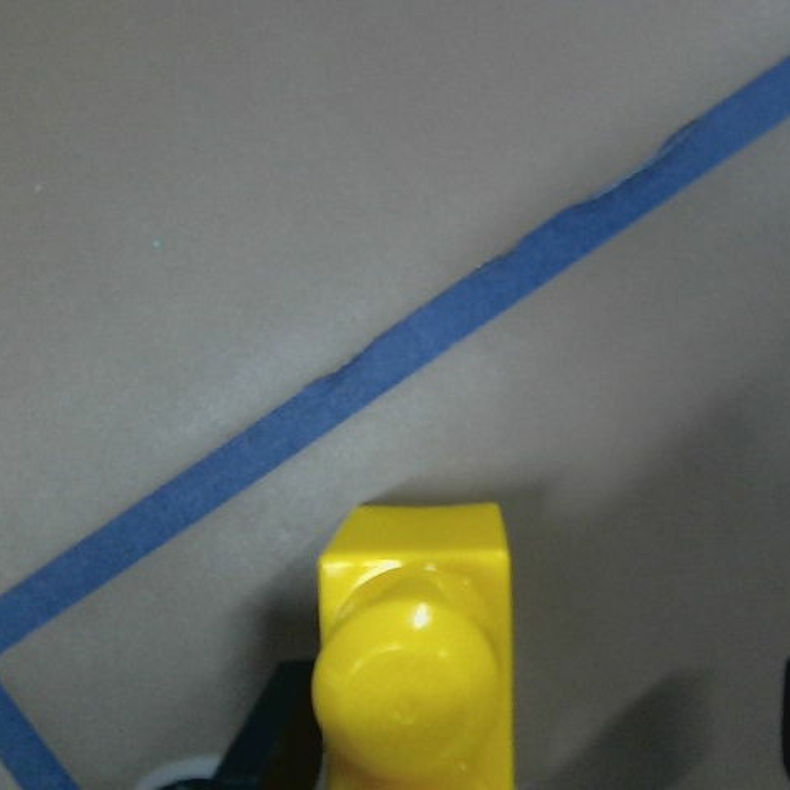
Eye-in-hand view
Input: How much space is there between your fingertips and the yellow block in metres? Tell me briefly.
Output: 0.055 meters in a straight line.
